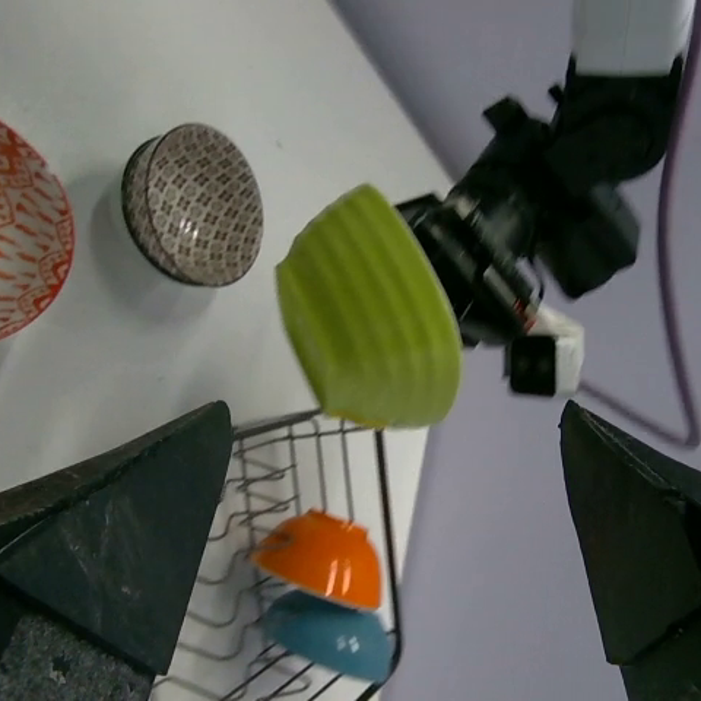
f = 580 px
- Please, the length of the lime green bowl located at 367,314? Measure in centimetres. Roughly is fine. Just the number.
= 9
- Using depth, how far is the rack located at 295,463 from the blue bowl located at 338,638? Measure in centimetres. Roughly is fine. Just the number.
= 18
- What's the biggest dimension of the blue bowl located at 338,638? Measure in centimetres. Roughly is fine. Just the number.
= 11
